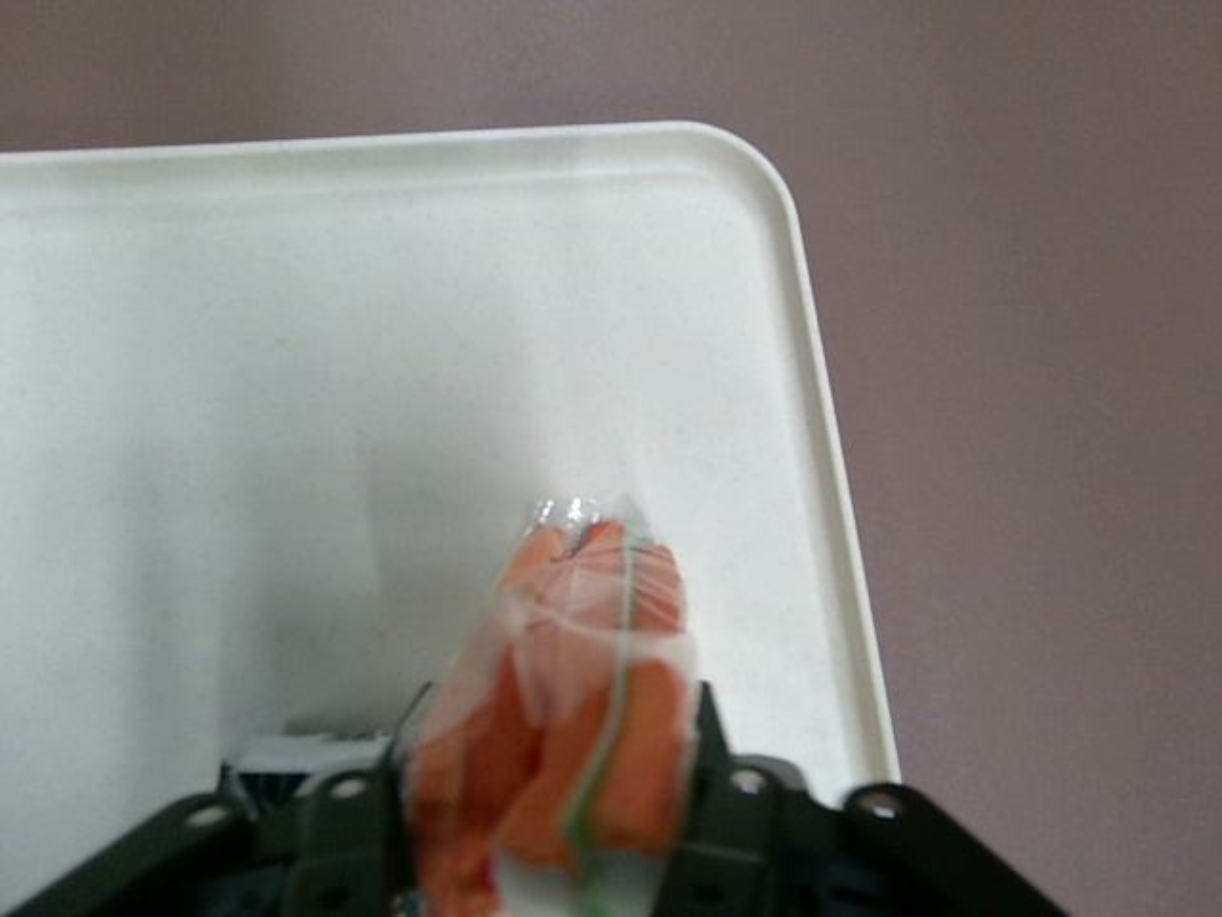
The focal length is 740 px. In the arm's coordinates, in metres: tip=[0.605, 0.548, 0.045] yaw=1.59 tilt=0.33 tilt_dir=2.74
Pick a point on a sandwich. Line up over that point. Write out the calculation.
Sandwich: at (566, 698)
Where the gripper would land: (573, 712)
Offset right in the picture ≈ -0.004 m
Offset up in the picture ≈ 0.009 m
Picture right, in the arm's axes = (cos(yaw), sin(yaw)) = (cos(1.59), sin(1.59)) = (-0.019, 1.000)
Picture up, in the arm's axes = (-sin(yaw), cos(yaw)) = (-1.000, -0.019)
Move = offset right × picture right + offset up × picture up = -0.004 × (-0.019, 1.000) + 0.009 × (-1.000, -0.019) = (-0.009, -0.004) m
Target = tip + move = (0.605, 0.548) + (-0.009, -0.004) = (0.596, 0.544) m
Distance to move = √((-0.009)² + (-0.004)²) = 0.010 m
Lined up before moving (within 0.02 m)? 0.010 < 0.02, so yes
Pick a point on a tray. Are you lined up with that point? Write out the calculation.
Tray: at (287, 383)
Where the gripper would land: (573, 712)
Offset right in the picture ≈ -0.077 m
Offset up in the picture ≈ 0.085 m
Picture right, in the arm's axes = (cos(yaw), sin(yaw)) = (cos(1.59), sin(1.59)) = (-0.019, 1.000)
Picture up, in the arm's axes = (-sin(yaw), cos(yaw)) = (-1.000, -0.019)
Move = offset right × picture right + offset up × picture up = -0.077 × (-0.019, 1.000) + 0.085 × (-1.000, -0.019) = (-0.084, -0.079) m
Target = tip + move = (0.605, 0.548) + (-0.084, -0.079) = (0.521, 0.469) m
Distance to move = √((-0.084)² + (-0.079)²) = 0.115 m
Lined up (within 0.02 m)? 0.115 ≥ 0.02, so no
